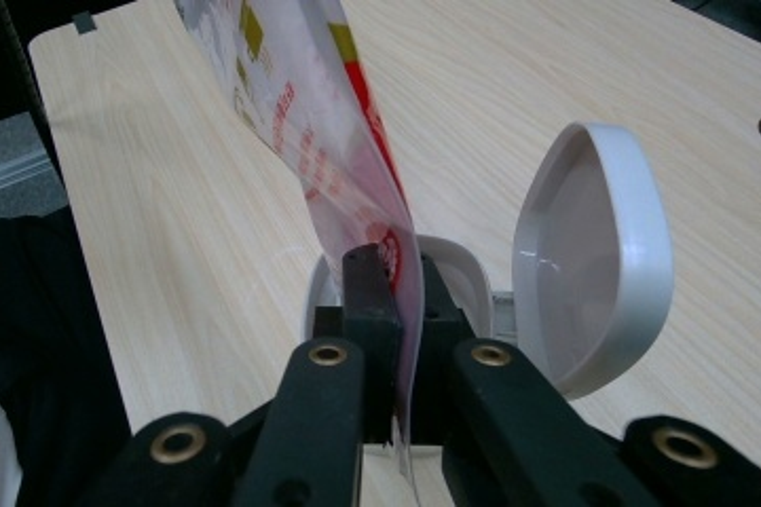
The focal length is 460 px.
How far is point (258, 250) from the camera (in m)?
0.330
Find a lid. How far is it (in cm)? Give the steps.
Position in the image: (592, 246)
Edges: (579, 124), (602, 383)
Span in the image = √((602 − 579)² + (383 − 124)²) = 260 px
True span ≈ 7.2 cm
Distance = focal length × true span / span in the image = 460 × 7.2 / 260 = 12.7 cm
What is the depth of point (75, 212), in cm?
36.7
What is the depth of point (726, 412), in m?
0.246
